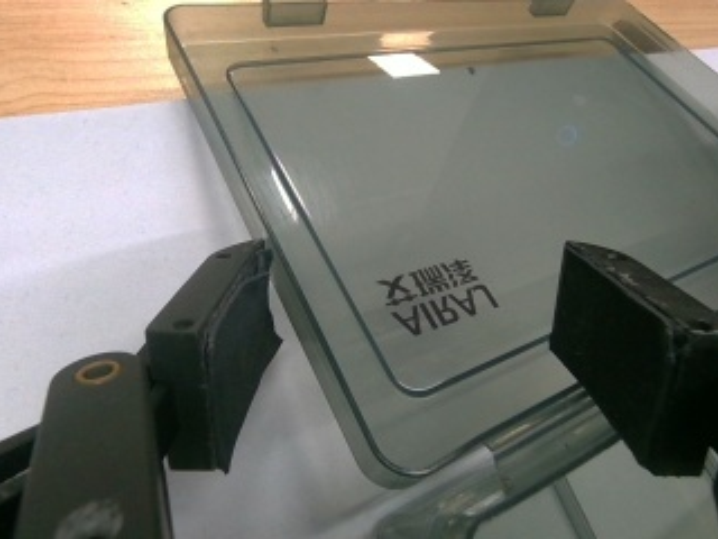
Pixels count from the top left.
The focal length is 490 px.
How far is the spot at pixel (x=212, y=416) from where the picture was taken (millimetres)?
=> 65
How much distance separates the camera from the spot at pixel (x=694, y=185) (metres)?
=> 0.176
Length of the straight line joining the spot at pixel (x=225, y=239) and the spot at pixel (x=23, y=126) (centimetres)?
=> 5.4
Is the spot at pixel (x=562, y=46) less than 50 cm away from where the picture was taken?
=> yes
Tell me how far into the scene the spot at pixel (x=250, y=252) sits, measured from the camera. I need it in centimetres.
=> 8.7
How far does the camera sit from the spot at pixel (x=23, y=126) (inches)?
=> 4.5
